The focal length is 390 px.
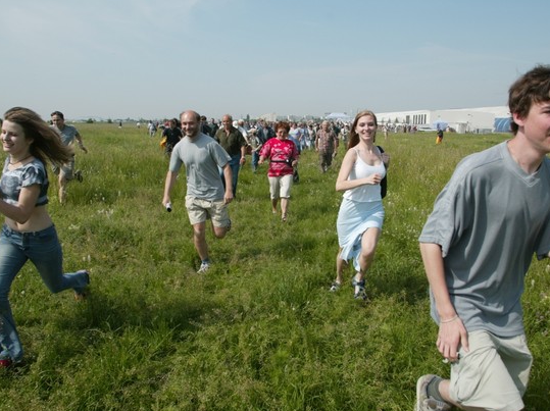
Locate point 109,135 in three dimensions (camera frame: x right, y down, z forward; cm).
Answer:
(-1528, -652, 3592)

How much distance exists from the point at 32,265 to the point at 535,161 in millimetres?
5366

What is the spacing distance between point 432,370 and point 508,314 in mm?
1180

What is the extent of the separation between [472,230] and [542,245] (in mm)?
476

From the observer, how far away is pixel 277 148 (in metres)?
8.13

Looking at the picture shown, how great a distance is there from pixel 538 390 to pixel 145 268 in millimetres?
4237

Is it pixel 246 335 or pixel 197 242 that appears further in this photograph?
pixel 197 242

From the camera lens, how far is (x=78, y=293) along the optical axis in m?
4.06

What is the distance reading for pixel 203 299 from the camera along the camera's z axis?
4.21 m

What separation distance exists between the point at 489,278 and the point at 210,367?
2164 millimetres

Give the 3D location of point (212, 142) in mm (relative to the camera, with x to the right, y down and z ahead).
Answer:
(-823, -838, 5141)

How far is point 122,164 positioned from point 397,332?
1009 cm

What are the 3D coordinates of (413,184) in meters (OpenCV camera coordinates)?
(3.37, -0.52, 9.47)

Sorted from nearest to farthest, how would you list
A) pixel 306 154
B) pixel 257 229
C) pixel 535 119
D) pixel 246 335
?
1. pixel 535 119
2. pixel 246 335
3. pixel 257 229
4. pixel 306 154

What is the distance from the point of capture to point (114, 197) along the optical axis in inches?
355

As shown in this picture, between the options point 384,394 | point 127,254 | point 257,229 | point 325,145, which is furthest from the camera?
point 325,145

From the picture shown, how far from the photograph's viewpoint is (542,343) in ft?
10.8

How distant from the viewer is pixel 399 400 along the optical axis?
2.78 meters

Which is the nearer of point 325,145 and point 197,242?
point 197,242

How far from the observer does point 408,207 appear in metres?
7.71

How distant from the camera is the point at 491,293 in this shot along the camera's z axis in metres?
2.06

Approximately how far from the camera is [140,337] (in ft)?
11.3

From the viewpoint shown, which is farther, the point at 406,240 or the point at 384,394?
the point at 406,240
